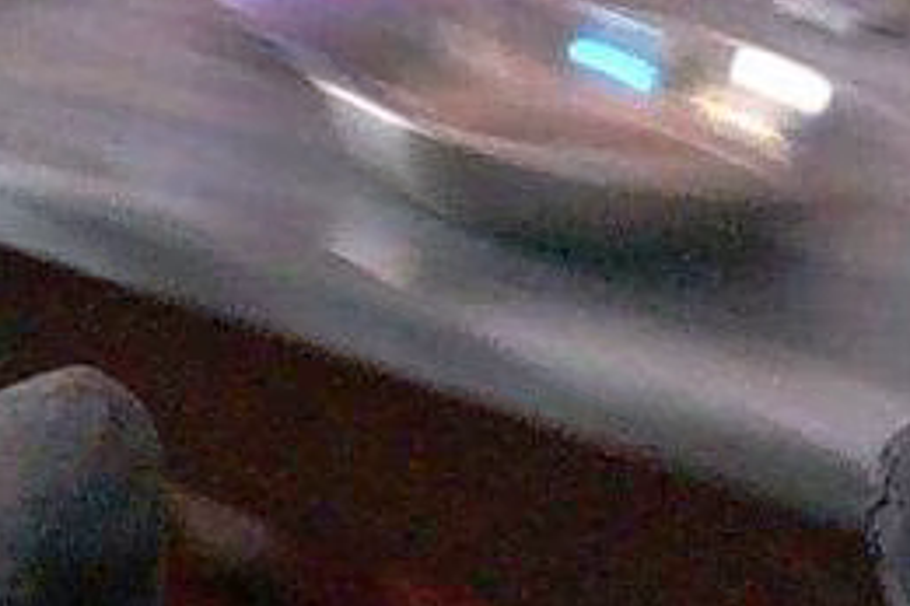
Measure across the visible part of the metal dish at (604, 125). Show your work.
Physical size ≈ 12.9 cm
Edges: (319, 86), (811, 154)
Apparent size = √((811 − 319)² + (154 − 86)²) = 497 px
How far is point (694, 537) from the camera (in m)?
0.264
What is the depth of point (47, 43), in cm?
42.0
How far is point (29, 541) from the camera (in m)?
0.075
